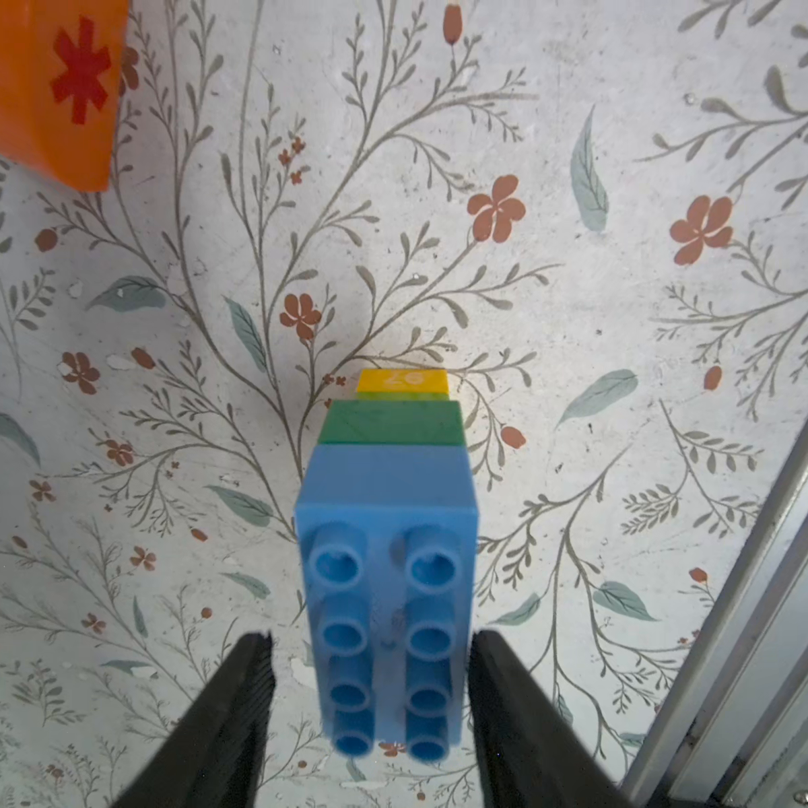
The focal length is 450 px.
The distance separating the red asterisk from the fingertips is 15.8cm.
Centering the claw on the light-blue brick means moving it 0.5cm to the right and 1.6cm up.
